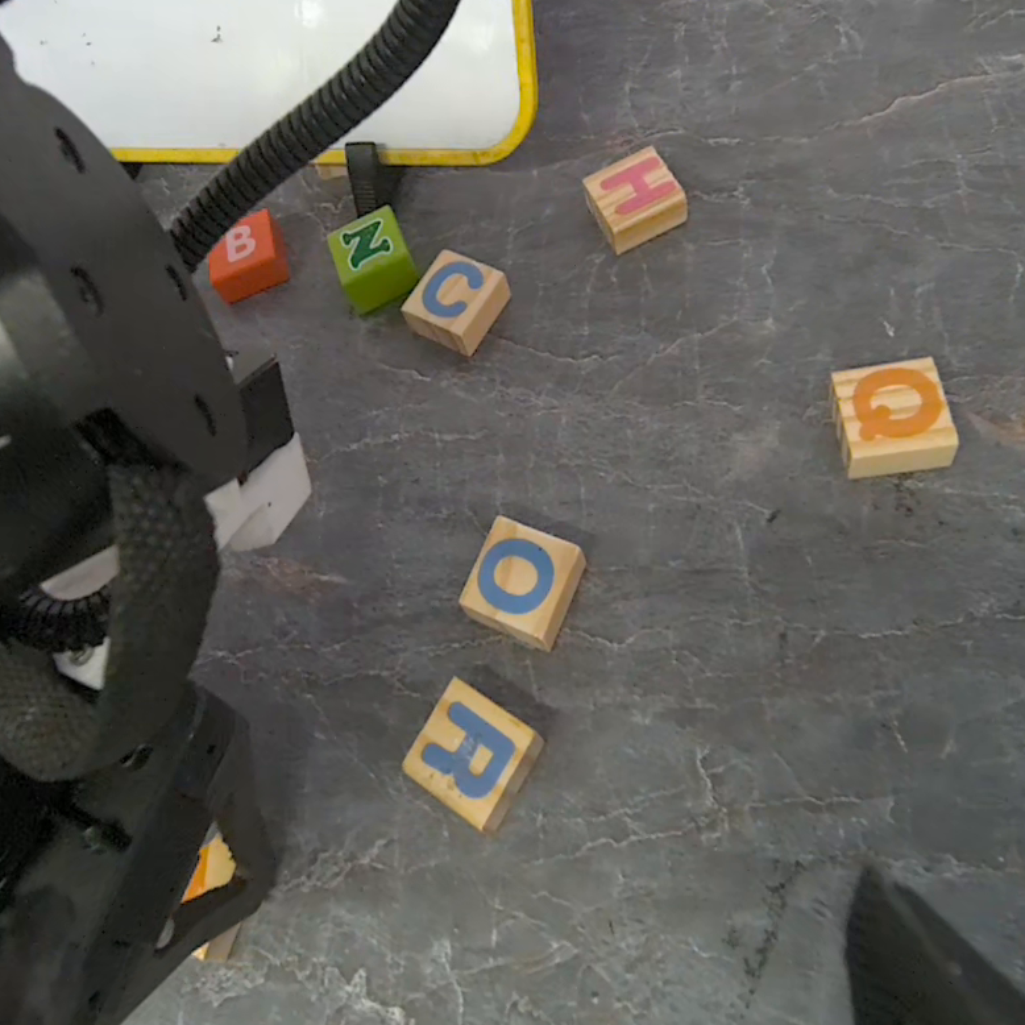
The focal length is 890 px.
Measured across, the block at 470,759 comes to 3.1 centimetres.
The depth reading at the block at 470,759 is 25.4 centimetres.
